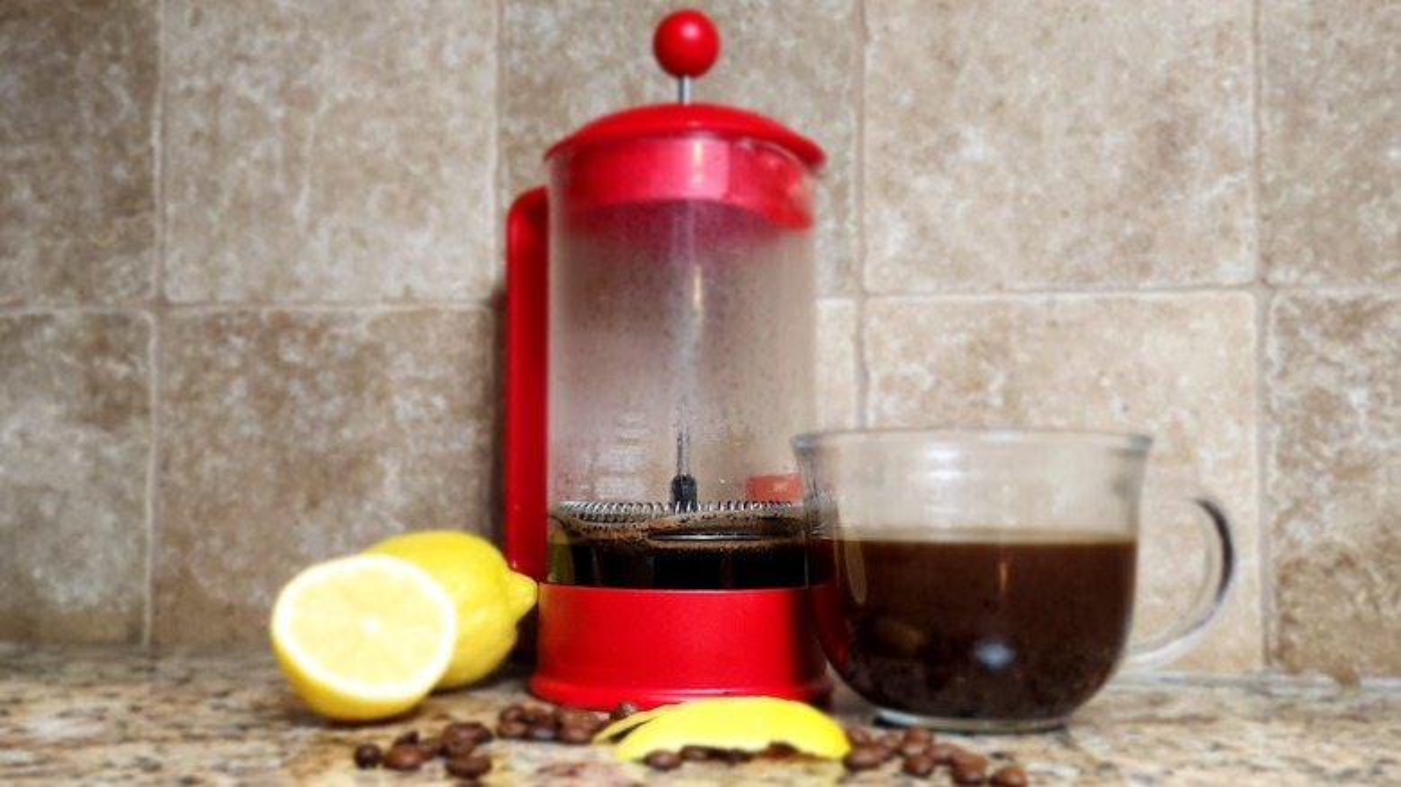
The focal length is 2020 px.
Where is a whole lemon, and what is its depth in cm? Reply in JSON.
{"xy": [469, 595], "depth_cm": 65.5}
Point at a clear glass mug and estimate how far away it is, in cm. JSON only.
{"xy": [986, 568], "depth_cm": 57.9}
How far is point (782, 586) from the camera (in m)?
0.640
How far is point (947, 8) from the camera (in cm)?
73.1
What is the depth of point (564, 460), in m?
0.677
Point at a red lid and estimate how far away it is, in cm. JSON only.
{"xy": [692, 126], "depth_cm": 63.5}
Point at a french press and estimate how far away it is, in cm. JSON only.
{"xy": [667, 399], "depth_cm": 66.5}
